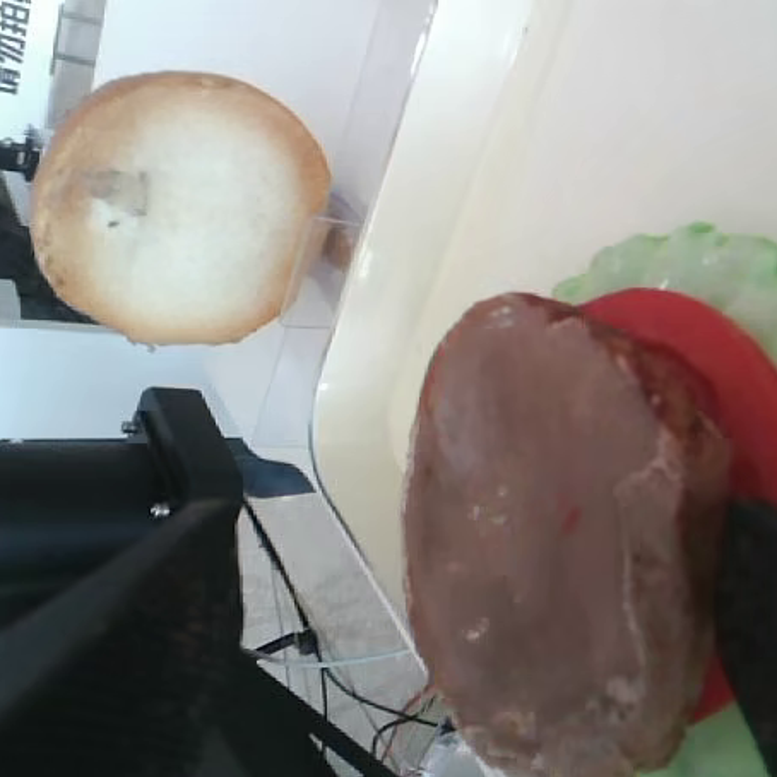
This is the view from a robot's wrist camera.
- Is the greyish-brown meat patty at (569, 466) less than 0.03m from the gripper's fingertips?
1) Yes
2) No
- 1
